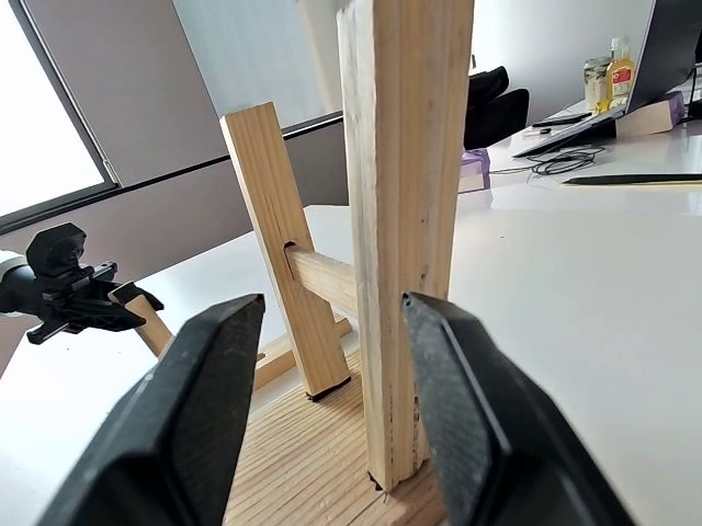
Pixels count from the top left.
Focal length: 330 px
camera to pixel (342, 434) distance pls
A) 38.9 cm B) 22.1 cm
B
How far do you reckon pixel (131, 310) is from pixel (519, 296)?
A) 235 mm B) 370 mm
B
